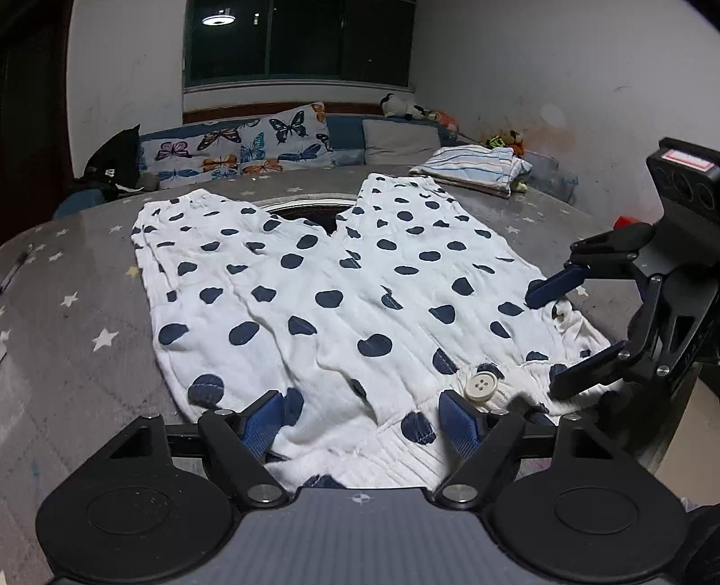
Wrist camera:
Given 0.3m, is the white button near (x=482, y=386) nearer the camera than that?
yes
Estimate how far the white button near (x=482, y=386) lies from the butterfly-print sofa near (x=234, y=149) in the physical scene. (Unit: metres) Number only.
1.94
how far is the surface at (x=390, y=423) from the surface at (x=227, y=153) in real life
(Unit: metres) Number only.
1.93
